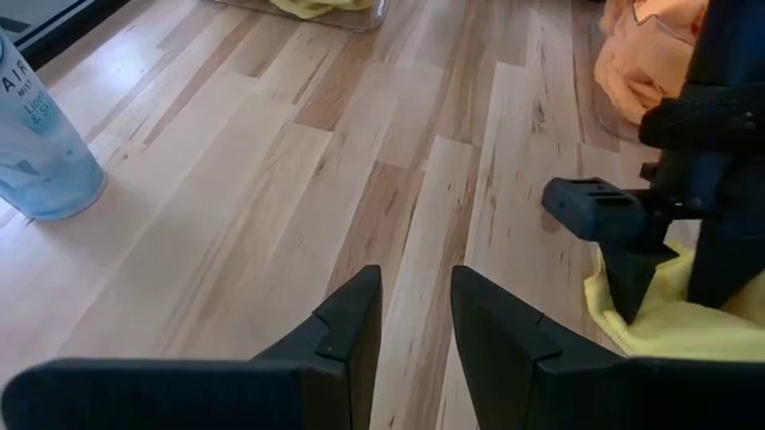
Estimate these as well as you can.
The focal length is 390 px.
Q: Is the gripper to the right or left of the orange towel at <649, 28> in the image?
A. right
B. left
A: B
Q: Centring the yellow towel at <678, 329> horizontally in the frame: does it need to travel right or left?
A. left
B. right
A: A
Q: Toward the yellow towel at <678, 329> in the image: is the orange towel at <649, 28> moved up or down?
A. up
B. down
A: B
